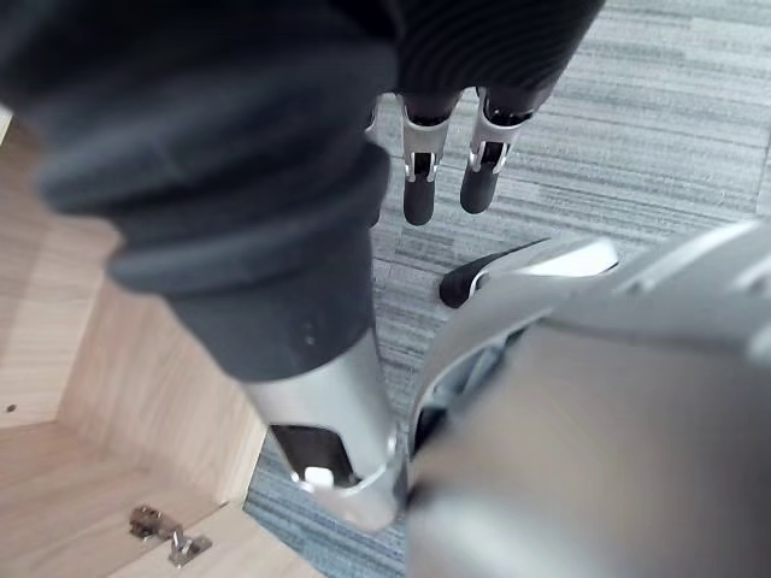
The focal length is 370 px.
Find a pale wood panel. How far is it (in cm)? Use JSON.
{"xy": [71, 397], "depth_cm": 62.4}
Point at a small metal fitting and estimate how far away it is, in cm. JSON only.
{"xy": [157, 529], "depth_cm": 45.1}
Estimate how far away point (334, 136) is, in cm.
4.9
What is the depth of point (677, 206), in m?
0.52
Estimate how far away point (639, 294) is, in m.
0.07
